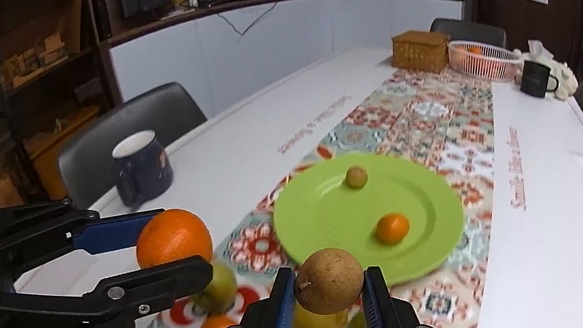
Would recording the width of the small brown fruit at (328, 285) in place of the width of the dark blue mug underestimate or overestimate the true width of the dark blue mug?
underestimate
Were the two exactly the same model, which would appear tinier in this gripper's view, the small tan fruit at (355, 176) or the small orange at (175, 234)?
the small tan fruit
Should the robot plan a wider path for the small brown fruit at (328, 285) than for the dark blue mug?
no
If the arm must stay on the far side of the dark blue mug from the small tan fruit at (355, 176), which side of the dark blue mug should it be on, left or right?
left
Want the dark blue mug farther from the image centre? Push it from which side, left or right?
right
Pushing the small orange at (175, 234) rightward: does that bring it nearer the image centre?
yes
